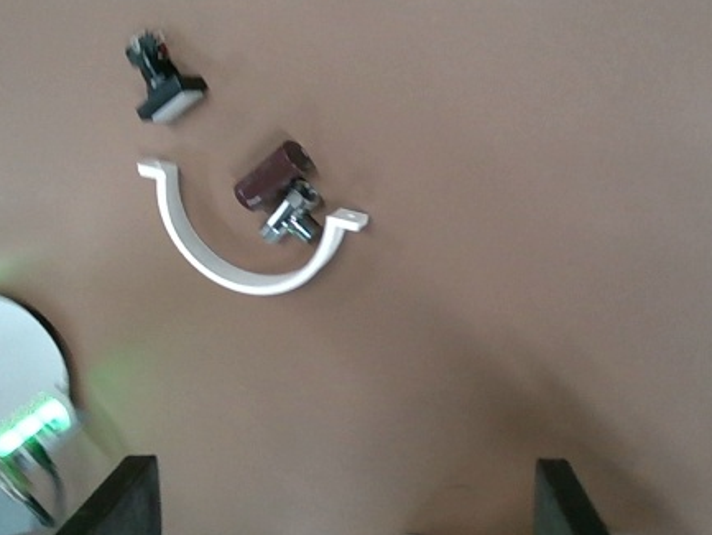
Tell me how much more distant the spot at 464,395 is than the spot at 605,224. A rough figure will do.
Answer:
94 mm.
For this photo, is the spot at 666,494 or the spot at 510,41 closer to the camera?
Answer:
The spot at 510,41.
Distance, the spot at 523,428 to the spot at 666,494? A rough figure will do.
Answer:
130 mm.
